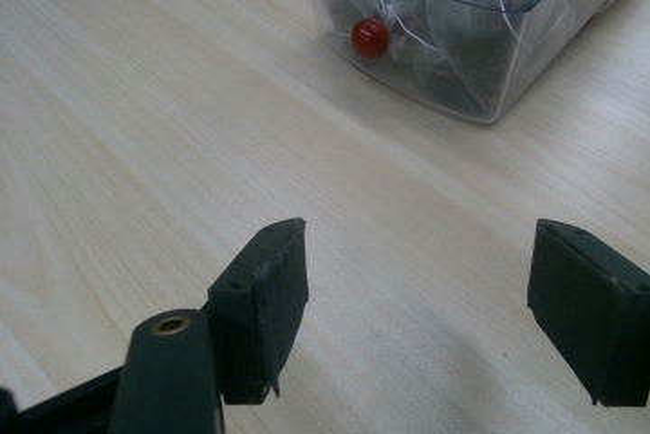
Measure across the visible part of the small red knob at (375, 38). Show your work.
Real size ≈ 1.6 cm
Edge pixels: (351, 38), (389, 38)
Size in the image = 389 - 351 = 38 px
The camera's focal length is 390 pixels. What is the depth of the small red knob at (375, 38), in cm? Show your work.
Depth = focal length * real size / size in the image = 390 * 1.6 / 38 = 16.4 cm
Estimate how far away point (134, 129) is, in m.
0.18
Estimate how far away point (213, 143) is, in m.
0.18
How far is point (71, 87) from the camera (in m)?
0.19
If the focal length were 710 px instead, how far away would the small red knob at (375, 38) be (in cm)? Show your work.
Depth = focal length * real size / size in the image = 710 * 1.6 / 38 = 29.9 cm
